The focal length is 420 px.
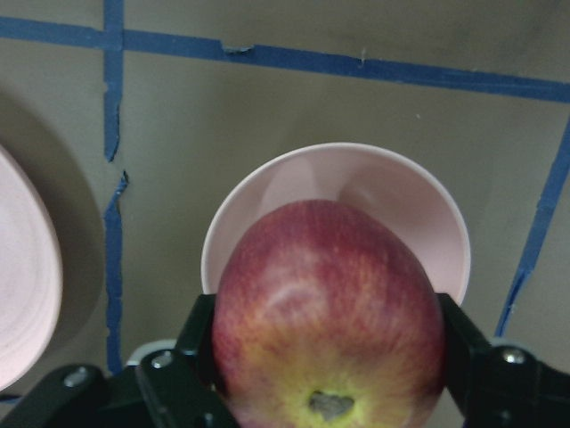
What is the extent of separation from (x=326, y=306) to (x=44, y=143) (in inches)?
7.68

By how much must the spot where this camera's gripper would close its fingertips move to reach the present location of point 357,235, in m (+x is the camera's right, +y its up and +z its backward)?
(0.007, 0.032, 0.038)

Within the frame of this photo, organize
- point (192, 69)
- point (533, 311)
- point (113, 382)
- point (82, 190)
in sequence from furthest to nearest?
point (533, 311) > point (82, 190) > point (192, 69) > point (113, 382)

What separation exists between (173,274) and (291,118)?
11.5 centimetres

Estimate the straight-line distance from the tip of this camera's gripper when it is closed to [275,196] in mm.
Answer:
77

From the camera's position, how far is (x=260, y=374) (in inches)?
4.18

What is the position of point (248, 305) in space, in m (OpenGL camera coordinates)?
(-0.012, -0.025, -0.111)

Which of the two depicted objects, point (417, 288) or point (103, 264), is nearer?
point (417, 288)

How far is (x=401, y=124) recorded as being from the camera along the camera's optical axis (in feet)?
0.718

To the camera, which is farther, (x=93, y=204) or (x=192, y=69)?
(x=93, y=204)

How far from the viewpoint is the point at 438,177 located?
0.750ft

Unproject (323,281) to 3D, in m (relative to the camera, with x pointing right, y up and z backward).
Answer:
(0.008, -0.018, -0.107)

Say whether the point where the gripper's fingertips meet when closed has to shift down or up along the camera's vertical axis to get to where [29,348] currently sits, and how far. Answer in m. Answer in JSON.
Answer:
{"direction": "down", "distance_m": 0.039}

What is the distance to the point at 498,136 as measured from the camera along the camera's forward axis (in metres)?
0.221

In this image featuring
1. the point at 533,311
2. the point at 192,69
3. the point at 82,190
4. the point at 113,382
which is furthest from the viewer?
the point at 533,311

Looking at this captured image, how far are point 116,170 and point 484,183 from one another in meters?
0.203

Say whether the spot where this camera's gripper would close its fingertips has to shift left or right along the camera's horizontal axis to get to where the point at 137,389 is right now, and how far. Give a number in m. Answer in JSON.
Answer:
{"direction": "left", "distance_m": 0.047}

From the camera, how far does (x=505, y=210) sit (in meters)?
0.234

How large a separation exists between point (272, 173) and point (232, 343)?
11.5cm

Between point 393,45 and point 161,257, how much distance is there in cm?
17.1

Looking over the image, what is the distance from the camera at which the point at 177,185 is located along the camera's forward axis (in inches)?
9.08

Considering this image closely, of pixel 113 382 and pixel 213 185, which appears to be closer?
pixel 113 382

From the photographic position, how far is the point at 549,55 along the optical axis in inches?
8.16

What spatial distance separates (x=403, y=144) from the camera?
0.222m

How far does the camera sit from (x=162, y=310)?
256mm

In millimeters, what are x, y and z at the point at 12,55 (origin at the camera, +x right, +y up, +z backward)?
(-142, 79, -210)

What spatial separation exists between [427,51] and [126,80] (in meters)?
0.152
